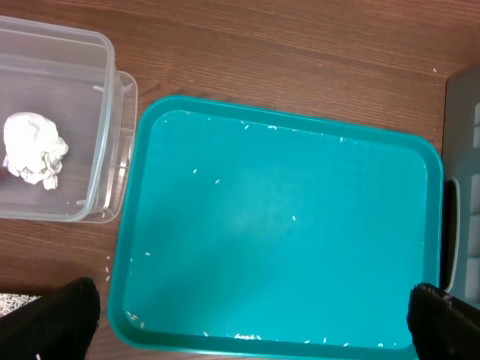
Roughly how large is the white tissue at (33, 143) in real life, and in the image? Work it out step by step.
Physical size: about 7.4 cm
Edges: (23, 179), (42, 116)
Size in pixels = sqrt((42 - 23)^2 + (179 - 116)^2) = 66 px
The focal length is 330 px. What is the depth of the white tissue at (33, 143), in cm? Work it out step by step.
Depth = focal length * physical size / size in pixels = 330 * 7.4 / 66 = 37.0 cm
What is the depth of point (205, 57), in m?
0.43
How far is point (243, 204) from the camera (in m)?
0.41
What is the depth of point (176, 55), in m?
0.43
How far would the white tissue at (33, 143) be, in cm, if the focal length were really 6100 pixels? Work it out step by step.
Depth = focal length * physical size / size in pixels = 6100 * 7.4 / 66 = 683.9 cm
